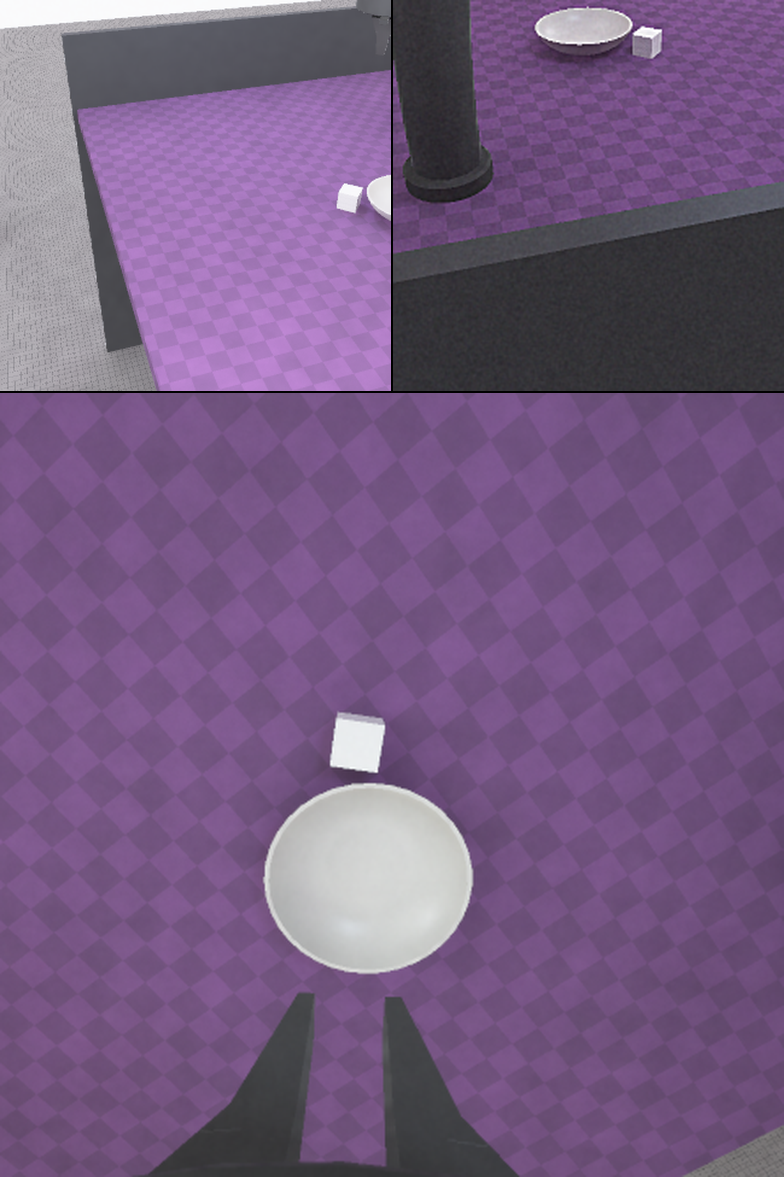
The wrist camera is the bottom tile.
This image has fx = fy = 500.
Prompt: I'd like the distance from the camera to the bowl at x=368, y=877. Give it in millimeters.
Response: 365 mm

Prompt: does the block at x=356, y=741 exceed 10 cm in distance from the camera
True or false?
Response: true

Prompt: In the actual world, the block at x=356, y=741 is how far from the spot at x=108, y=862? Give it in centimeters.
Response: 20.9 cm

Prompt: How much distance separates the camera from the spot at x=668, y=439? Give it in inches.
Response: 12.1 in

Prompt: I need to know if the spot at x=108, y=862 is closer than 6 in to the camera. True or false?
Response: false

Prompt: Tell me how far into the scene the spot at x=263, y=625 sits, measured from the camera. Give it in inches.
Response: 12.4 in

